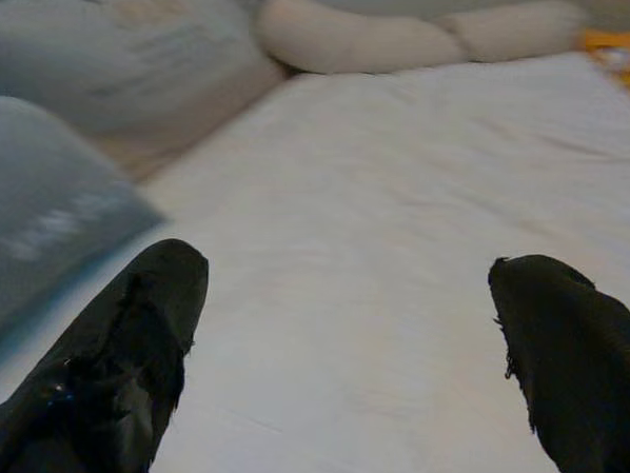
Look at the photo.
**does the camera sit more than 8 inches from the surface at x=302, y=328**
yep

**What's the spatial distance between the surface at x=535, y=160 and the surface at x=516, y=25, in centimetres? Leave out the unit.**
55.0

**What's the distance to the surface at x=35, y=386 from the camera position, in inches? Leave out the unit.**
2.3

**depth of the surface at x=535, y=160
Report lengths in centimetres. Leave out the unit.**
54.5

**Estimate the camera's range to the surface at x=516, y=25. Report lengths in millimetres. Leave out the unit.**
926

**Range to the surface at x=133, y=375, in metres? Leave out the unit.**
0.066

